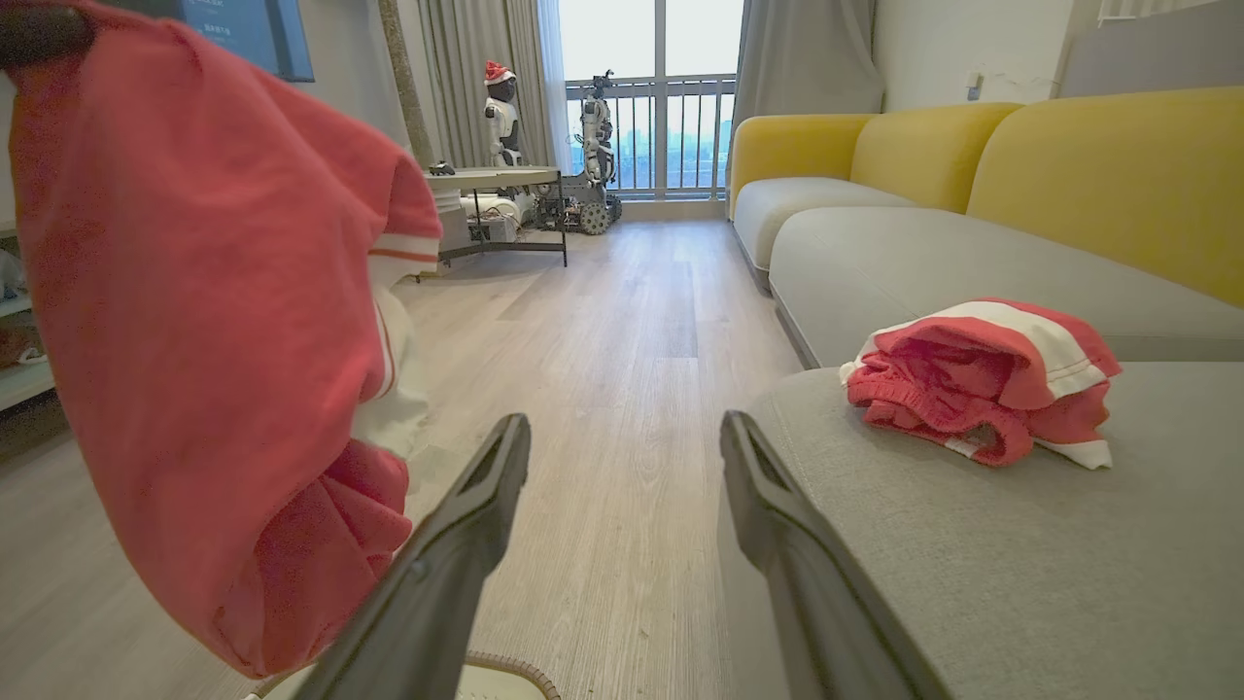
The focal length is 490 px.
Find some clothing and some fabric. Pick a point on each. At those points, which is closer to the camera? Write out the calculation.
Clothing: pixel (978, 377), depth ~ 33.8 cm
Fabric: pixel (1112, 171), depth ~ 100.8 cm
Compare the depths: 33.8 < 100.8
Answer: clothing
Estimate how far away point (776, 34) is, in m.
3.204
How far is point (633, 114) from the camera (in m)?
3.833
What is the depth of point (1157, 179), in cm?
89.5
